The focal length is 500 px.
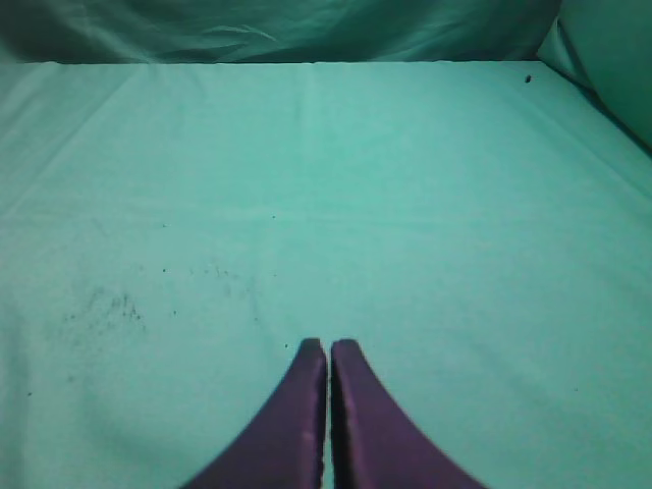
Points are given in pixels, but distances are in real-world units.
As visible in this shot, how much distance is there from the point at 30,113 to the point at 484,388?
0.560 meters

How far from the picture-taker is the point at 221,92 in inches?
23.70

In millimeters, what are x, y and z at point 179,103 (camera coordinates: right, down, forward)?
(-171, -142, 579)

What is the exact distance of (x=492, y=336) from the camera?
0.298 meters

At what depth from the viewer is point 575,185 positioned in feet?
1.374

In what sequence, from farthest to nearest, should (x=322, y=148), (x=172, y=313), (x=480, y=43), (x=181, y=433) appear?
(x=480, y=43) > (x=322, y=148) > (x=172, y=313) > (x=181, y=433)

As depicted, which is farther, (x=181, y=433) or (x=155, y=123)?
(x=155, y=123)

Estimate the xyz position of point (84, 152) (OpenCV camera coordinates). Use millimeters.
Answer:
(-239, -73, 493)

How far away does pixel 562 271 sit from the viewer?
13.38 inches

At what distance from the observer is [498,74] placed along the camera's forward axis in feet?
2.002

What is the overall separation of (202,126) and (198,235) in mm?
188

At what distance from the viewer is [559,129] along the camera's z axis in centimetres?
49.5

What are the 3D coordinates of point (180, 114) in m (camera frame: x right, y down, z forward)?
(-0.163, -0.124, 0.555)

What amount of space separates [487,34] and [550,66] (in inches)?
3.48

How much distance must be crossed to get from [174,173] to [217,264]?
5.48 inches

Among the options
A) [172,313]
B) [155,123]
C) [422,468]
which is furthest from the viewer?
[155,123]

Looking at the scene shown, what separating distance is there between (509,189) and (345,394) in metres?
0.367

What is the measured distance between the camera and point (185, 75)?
2.119 ft

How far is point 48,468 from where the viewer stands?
0.787ft

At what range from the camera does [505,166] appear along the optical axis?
1.467 feet

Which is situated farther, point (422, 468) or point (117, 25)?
point (117, 25)

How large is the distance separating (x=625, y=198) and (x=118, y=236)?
39.9 centimetres

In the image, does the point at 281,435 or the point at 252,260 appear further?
the point at 252,260
